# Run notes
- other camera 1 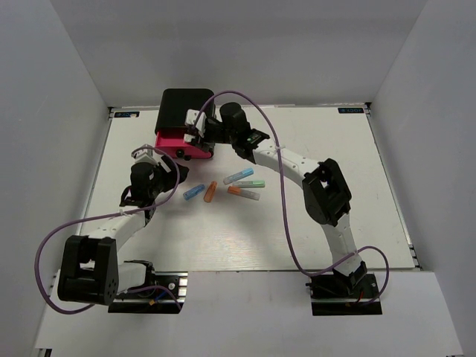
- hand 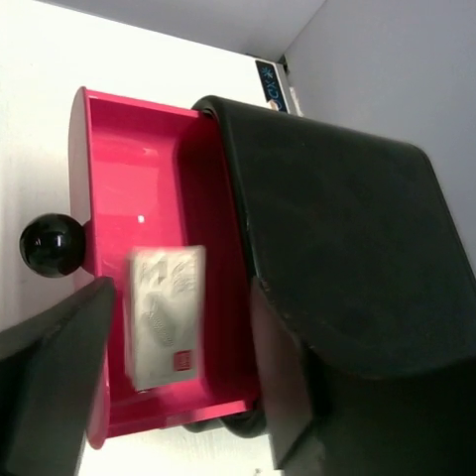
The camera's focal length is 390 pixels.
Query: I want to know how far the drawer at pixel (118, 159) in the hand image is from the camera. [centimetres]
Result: 23.7 cm
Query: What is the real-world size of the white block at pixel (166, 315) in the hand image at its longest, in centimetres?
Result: 5.9 cm
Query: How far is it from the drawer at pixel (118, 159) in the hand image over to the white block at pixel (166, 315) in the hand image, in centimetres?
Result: 11.4 cm
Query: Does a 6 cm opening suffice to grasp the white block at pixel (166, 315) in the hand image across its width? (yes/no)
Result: Yes
